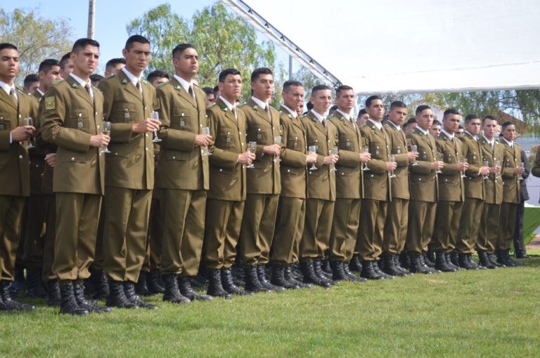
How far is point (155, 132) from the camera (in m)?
7.970
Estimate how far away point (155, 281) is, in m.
9.365
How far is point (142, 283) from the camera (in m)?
9.215
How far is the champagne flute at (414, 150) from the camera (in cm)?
1218.0
